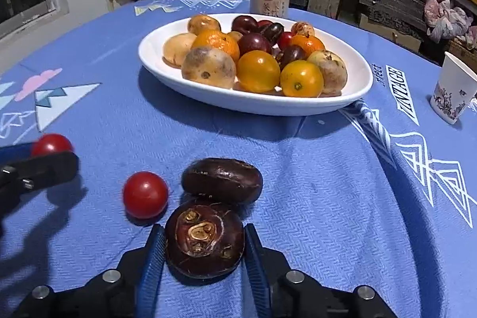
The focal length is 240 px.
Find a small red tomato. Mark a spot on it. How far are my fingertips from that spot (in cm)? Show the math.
Where the fingertips would meet: at (206, 236), depth ≈ 12.9 cm
Small red tomato: at (144, 191), depth ≈ 12.9 cm
Ahead = object depth - fingertip depth = 12.9 - 12.9 = 0.0 cm
Right of the fingertips ≈ -3.3 cm
Down from the fingertips ≈ -2.4 cm
Distance = √(ahead² + right² + down²) = √(0.0² + (-3.3)² + (-2.4)²) = 4.1 cm
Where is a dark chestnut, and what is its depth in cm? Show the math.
Location: (203, 231)
Opposite edges: (166, 239), (243, 239)
Size in pixels = 243 - 166 = 77 px
Physical size ≈ 3.6 cm
Depth = focal length · physical size / size in pixels = 240 · 3.6 / 77 = 11.2 cm
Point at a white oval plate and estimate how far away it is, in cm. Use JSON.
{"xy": [151, 47], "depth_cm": 24.5}
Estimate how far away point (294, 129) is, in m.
0.186
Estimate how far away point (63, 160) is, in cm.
12.1
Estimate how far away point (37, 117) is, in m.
0.222
